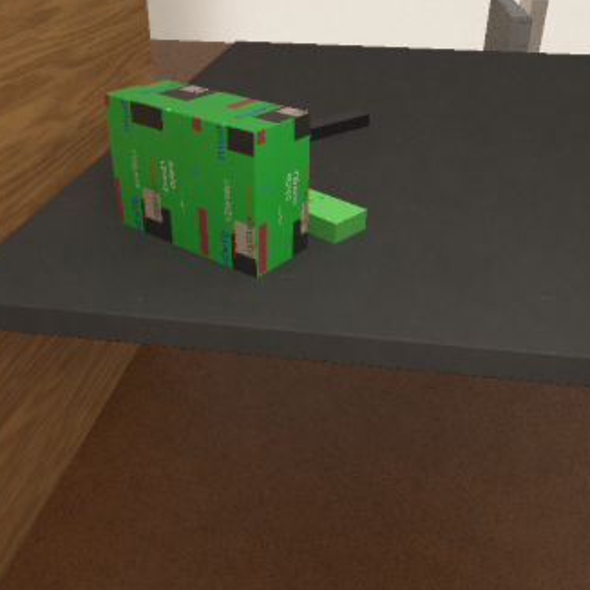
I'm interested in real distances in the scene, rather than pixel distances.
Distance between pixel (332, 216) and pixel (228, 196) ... 12.6 centimetres
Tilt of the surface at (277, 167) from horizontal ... 90 deg
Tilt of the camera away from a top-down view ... 59 deg
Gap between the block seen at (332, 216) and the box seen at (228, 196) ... 2.7 centimetres
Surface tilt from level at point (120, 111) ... 90 deg
